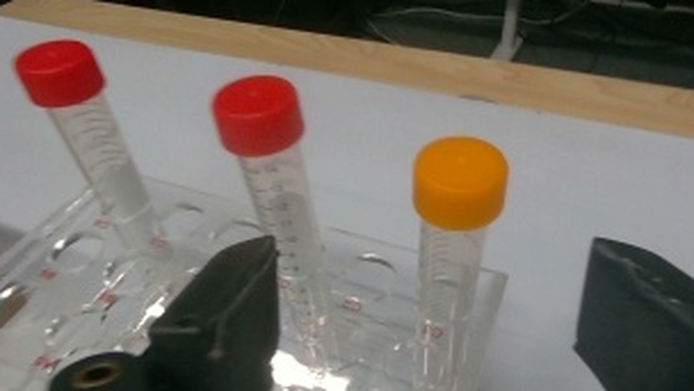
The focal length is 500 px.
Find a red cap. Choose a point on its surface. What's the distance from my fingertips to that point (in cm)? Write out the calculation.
Where the fingertips would meet: at (419, 273), depth ≈ 11.2 cm
Red cap: at (55, 67), depth ≈ 13.5 cm
Ahead = object depth − fingertip depth = 13.5 − 11.2 = 2.3 cm
Right of the fingertips ≈ -9.8 cm
Down from the fingertips ≈ -5.5 cm
Distance = √(ahead² + right² + down²) = √(2.3² + (-9.8)² + (-5.5)²) = 11.5 cm
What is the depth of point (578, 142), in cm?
30.5
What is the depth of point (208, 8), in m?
1.45
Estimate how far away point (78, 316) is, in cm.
14.7
